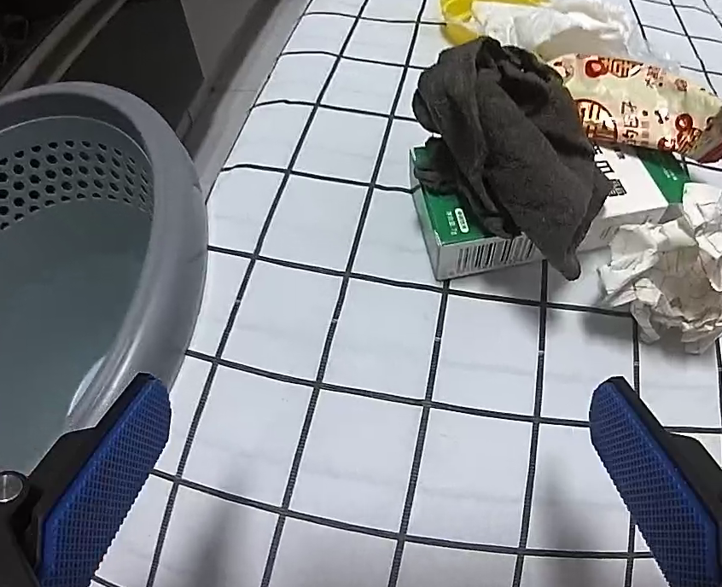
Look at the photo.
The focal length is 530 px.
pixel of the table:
(364, 430)
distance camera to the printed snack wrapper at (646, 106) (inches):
7.4
